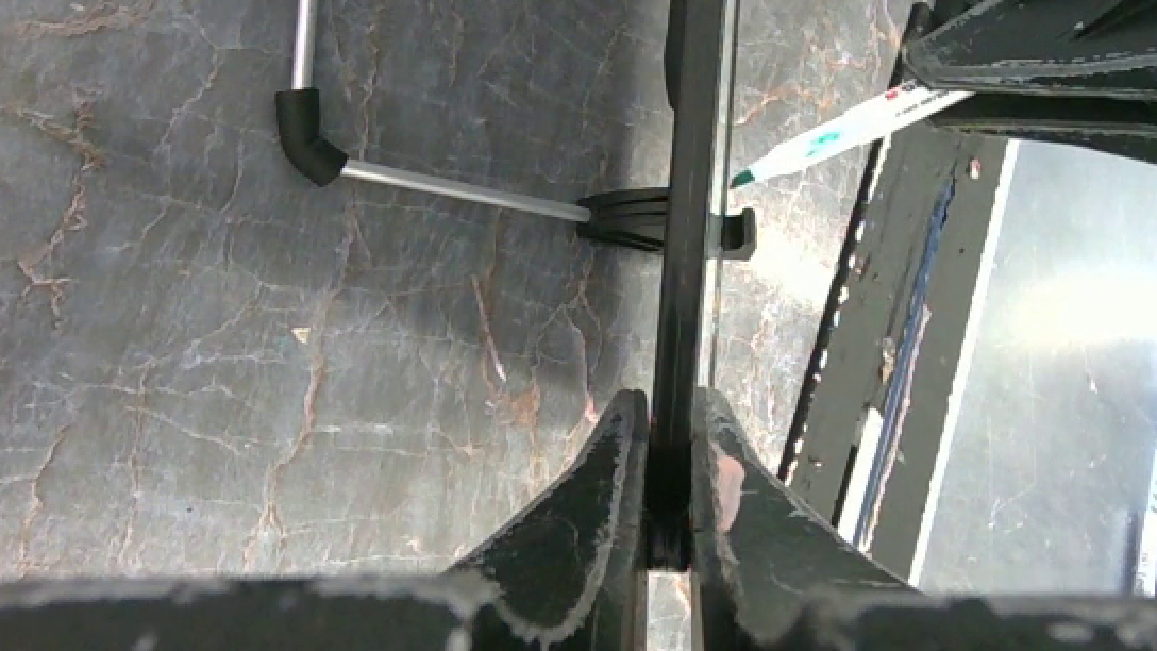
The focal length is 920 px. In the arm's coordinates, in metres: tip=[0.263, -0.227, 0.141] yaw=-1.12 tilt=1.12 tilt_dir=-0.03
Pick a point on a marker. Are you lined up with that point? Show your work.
Marker: pixel (907, 103)
Where the gripper would land if lowered vertically: (320, 384)
Offset right in the image ~ 0.104 m
Offset up in the image ~ 0.073 m
Image right, in the arm's axes = (cos(yaw), sin(yaw)) = (cos(-1.12), sin(-1.12)) = (0.436, -0.900)
Image up, in the arm's axes = (-sin(yaw), cos(yaw)) = (0.900, 0.436)
Move = offset right * image right + offset up * image up = 0.104 * (0.436, -0.900) + 0.073 * (0.900, 0.436) = (0.111, -0.062) m
Goal = tip + move = (0.263, -0.227) + (0.111, -0.062) = (0.374, -0.289) m
Distance to move = sqrt(0.111**2 + (-0.062)**2) = 0.127 m
Lined up (within 0.02 m)? 0.127 >= 0.02, so no
